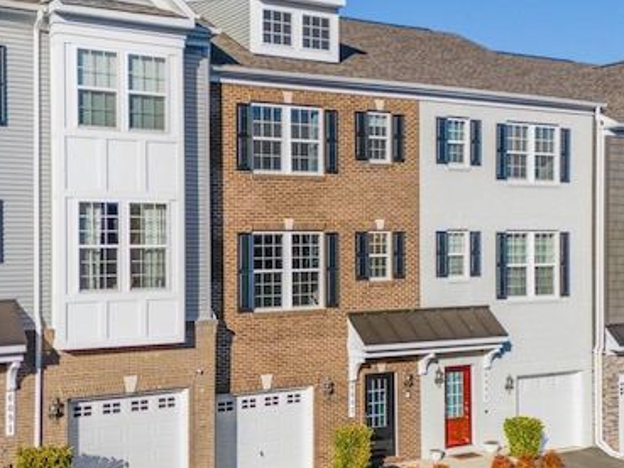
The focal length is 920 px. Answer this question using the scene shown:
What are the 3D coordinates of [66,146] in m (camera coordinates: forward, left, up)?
(18.94, 5.03, 1.81)

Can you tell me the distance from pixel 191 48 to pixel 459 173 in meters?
8.45

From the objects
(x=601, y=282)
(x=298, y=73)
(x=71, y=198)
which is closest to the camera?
(x=71, y=198)

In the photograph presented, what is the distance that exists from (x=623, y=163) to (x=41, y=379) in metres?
17.7

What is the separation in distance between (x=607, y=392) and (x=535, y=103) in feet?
28.5

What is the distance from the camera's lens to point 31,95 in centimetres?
1905

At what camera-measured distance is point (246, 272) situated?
22.0m

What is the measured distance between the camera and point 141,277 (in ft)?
64.9

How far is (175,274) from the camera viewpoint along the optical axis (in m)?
20.1

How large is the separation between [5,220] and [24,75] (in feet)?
9.91

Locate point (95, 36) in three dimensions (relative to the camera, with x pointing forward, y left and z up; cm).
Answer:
(1916, 450, 412)

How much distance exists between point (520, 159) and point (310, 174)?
6934mm

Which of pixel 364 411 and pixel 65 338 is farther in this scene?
pixel 364 411

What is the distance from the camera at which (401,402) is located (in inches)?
951

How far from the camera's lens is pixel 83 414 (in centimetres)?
1979

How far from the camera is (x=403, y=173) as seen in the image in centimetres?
2431

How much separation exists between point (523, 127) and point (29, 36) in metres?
14.0

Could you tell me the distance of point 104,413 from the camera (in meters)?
20.0

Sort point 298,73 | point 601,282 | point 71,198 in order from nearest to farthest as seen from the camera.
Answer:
1. point 71,198
2. point 298,73
3. point 601,282

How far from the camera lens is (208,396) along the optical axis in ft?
68.5

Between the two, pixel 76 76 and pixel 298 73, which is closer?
pixel 76 76

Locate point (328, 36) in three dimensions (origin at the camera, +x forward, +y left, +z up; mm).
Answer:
(24499, -448, 5256)
